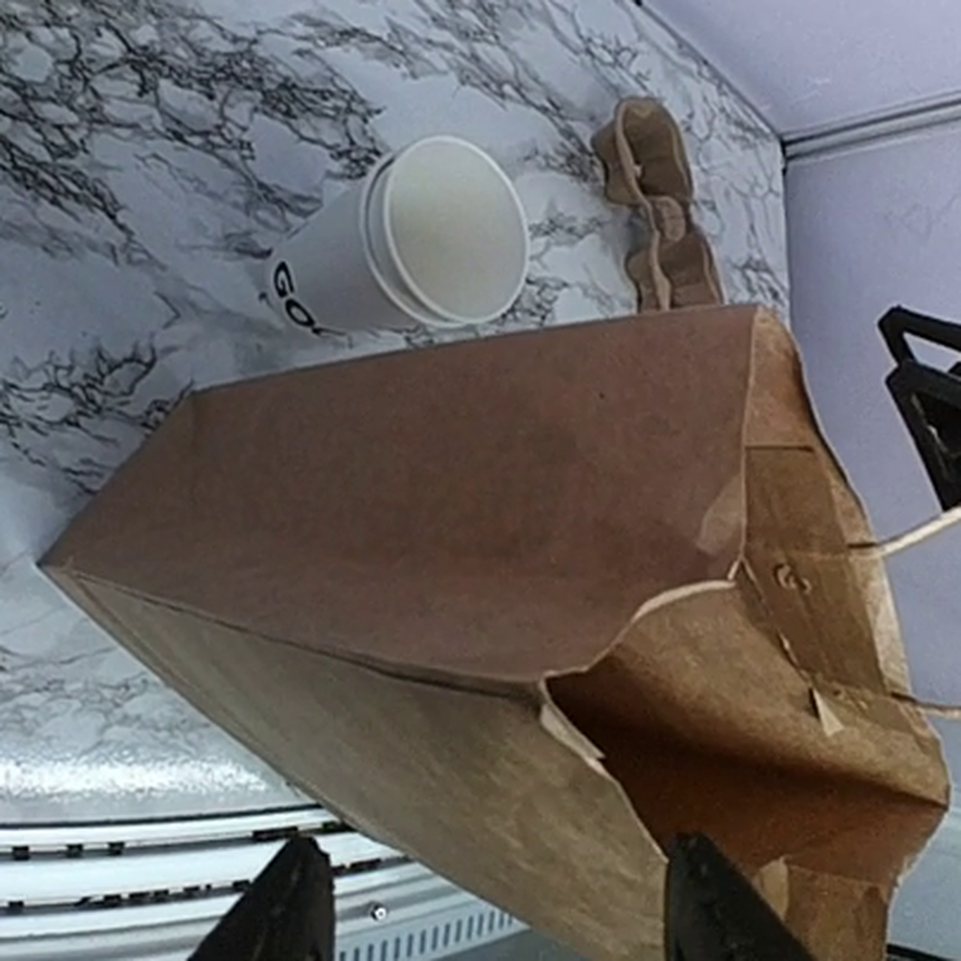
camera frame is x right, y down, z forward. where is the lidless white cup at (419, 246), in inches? (-1.2, -3.5, 13.2)
